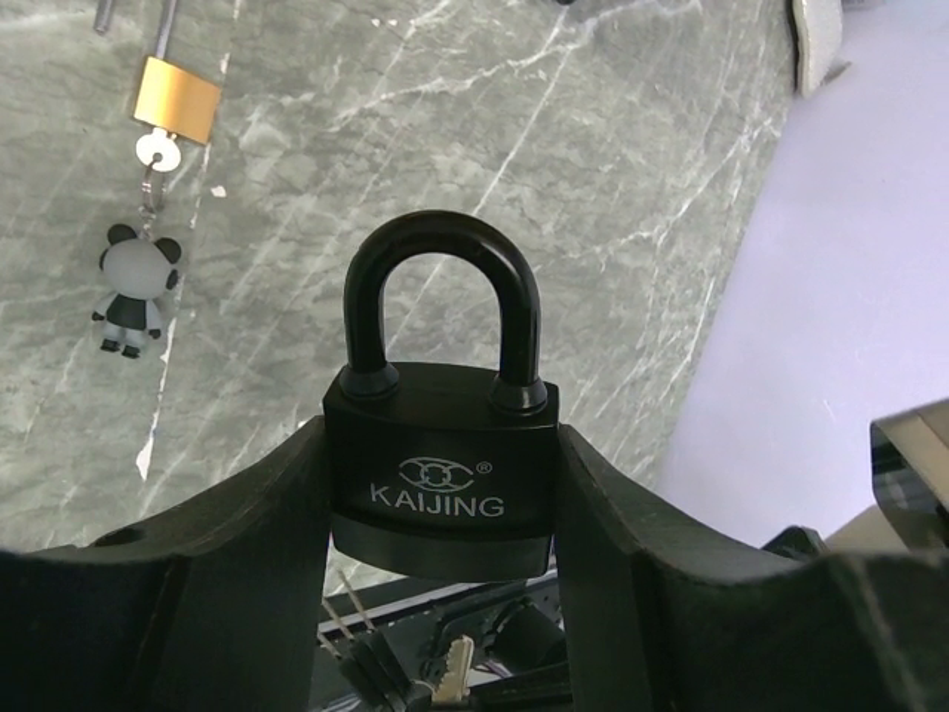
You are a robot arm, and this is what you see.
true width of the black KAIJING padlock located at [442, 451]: 5.2cm
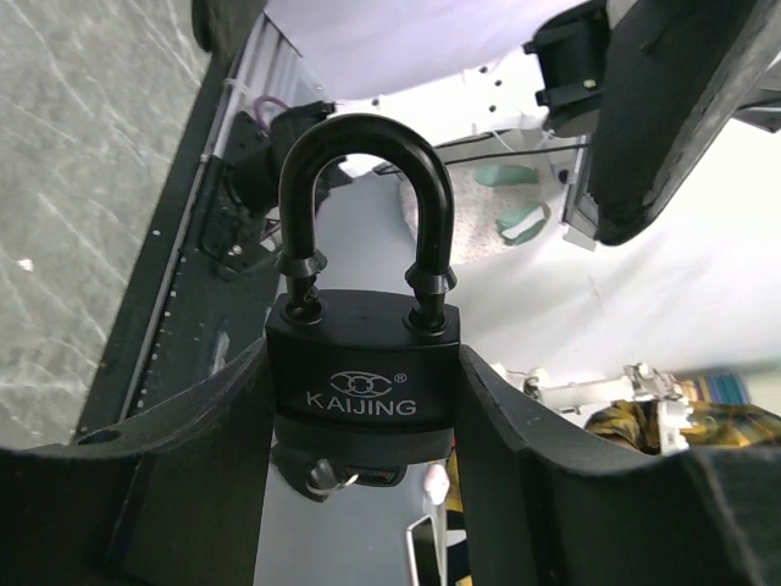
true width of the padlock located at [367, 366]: 4.4cm
